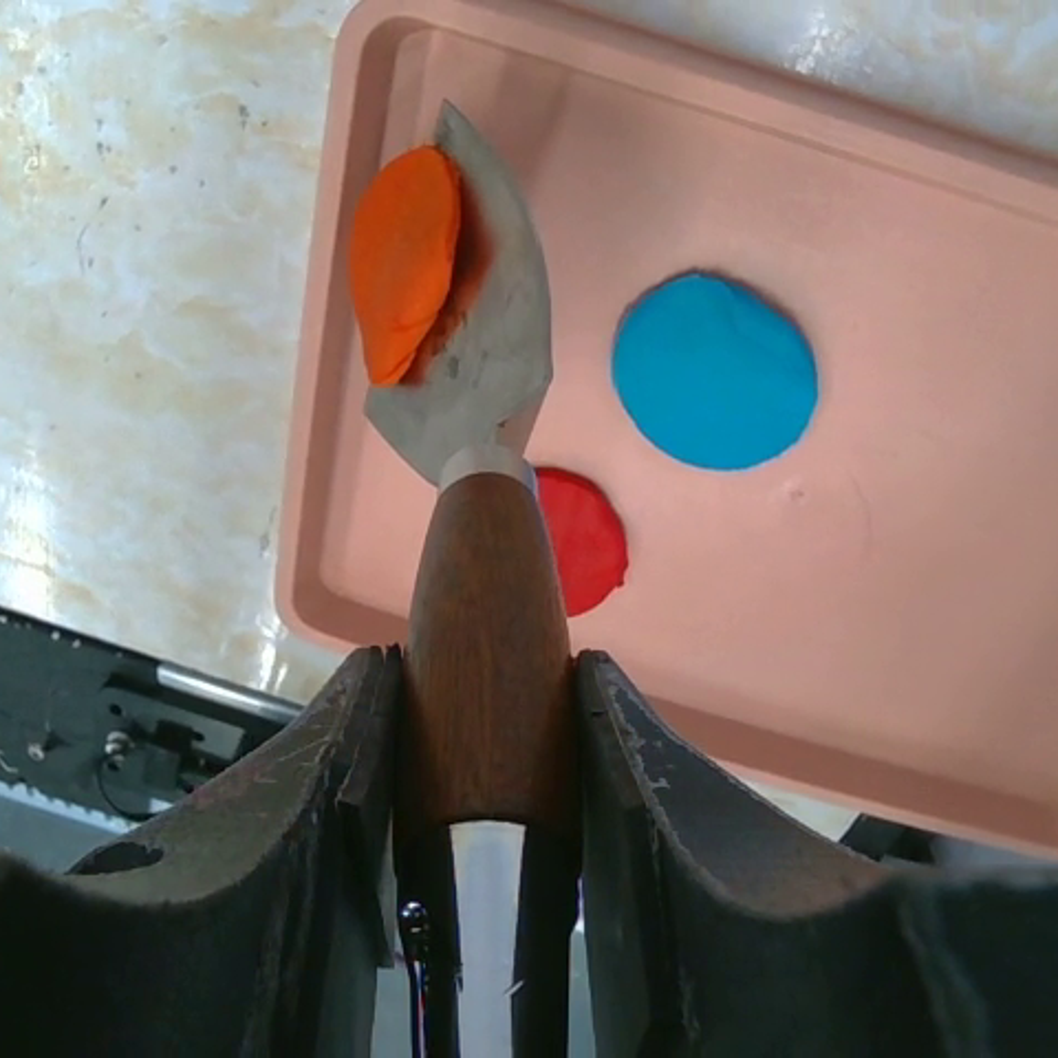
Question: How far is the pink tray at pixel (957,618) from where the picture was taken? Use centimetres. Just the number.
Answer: 34.1

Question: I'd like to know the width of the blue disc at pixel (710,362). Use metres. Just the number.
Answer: 0.067

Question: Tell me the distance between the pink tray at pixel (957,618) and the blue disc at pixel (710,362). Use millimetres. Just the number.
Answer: 136

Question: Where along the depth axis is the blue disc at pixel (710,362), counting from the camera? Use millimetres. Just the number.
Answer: 295

